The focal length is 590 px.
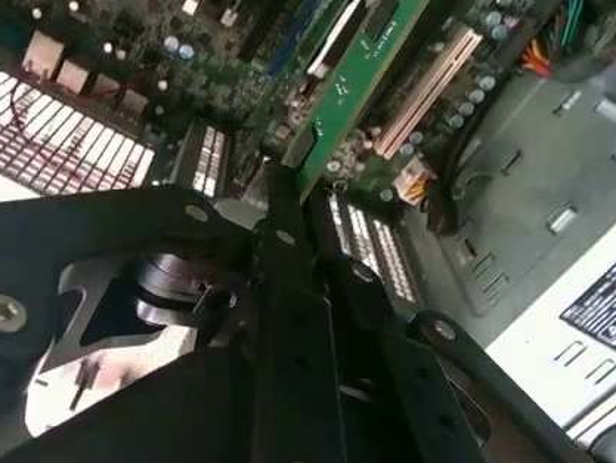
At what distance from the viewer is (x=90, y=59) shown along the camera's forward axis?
32.7 cm

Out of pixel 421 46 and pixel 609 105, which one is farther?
pixel 421 46

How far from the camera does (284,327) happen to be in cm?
9.0

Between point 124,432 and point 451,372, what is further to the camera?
point 451,372

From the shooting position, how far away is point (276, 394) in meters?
0.076

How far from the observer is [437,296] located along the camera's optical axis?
1.048 ft

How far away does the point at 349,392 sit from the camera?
99 millimetres

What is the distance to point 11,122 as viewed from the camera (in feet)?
0.873

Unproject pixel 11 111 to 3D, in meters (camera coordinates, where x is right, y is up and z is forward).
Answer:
(-0.145, 0.059, 0.273)

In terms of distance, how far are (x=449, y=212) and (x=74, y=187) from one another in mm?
198

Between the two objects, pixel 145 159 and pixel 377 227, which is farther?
pixel 377 227

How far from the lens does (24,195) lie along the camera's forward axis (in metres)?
0.214

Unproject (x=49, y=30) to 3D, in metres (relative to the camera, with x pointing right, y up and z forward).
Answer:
(-0.148, 0.116, 0.322)

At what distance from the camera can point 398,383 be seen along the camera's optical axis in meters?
0.093

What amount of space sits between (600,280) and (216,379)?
0.702 ft

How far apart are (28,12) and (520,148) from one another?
28.2 cm

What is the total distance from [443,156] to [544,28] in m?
0.089

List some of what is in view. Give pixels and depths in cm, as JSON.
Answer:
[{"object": "stick", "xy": [371, 65], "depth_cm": 15.2}]
